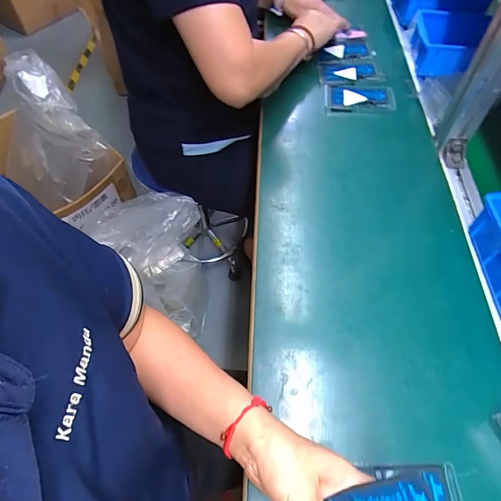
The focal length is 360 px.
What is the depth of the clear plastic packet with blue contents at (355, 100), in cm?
68.1
